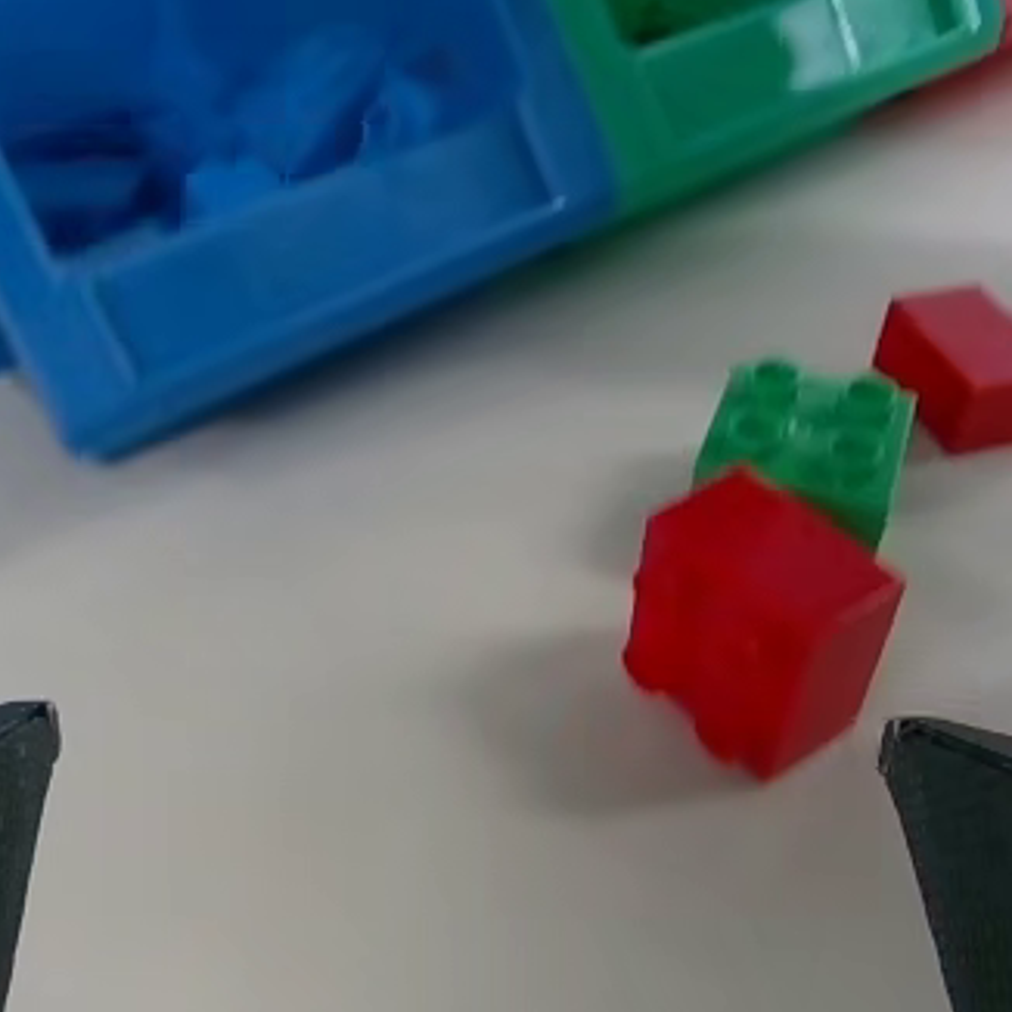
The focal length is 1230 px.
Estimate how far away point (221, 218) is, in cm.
22.5
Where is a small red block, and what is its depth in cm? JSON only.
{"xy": [762, 606], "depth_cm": 17.2}
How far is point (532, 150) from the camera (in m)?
0.25
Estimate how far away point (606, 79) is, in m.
0.25
